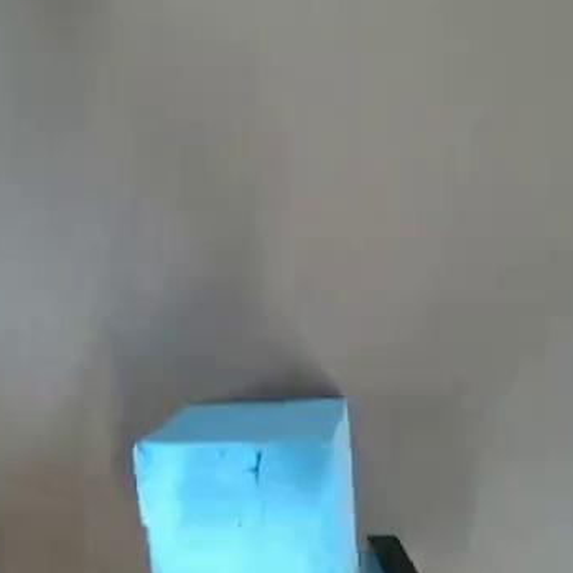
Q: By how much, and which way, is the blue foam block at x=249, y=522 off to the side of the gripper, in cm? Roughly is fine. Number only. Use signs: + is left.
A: -2
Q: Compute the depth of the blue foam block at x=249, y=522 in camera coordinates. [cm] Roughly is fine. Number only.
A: 18
